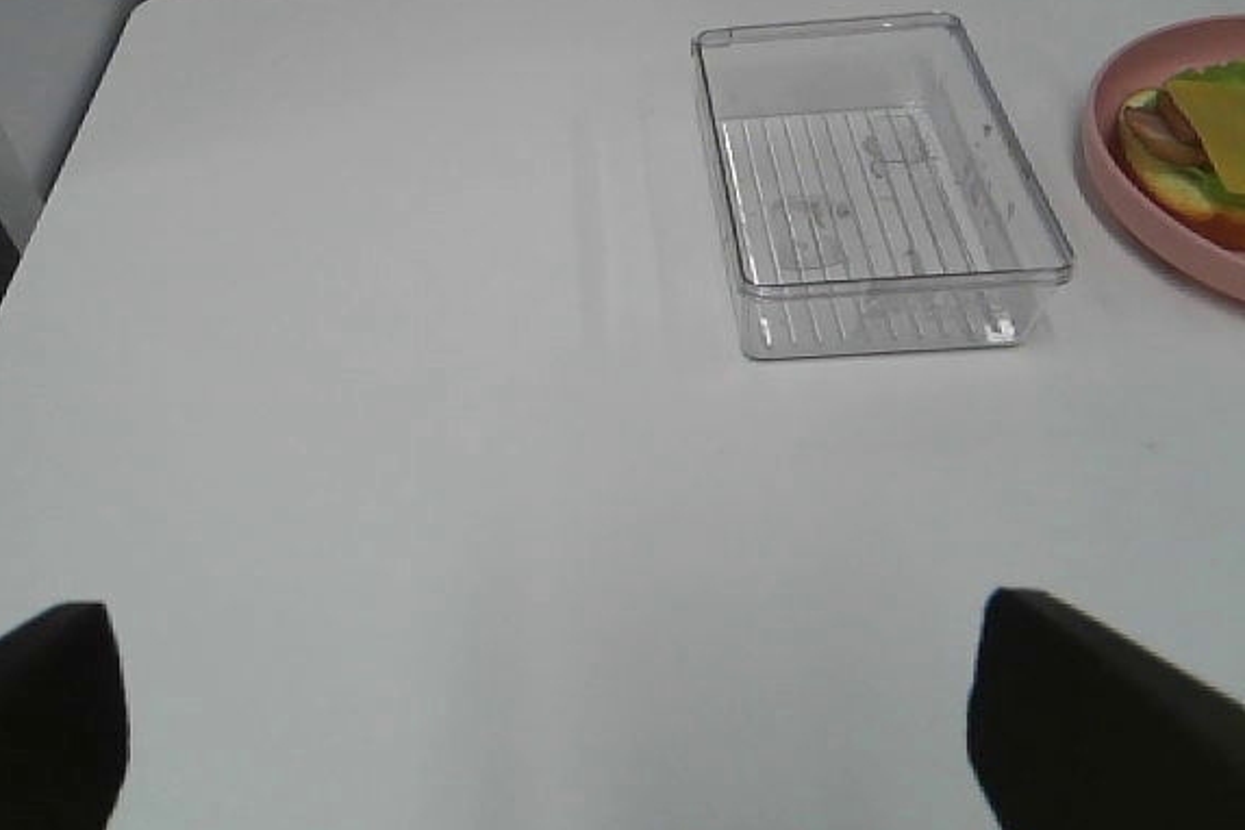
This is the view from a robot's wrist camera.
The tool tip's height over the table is 9.6 inches.
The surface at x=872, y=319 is 0.8 inches above the table.
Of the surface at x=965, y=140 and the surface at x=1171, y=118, the surface at x=1171, y=118 is higher.
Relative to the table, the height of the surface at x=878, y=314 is 0.9 inches.
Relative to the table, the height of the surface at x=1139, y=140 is 1.4 inches.
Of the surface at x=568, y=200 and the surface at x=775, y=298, the surface at x=568, y=200 is lower.
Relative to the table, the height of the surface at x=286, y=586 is 0.0 inches.
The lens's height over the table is 14.0 inches.
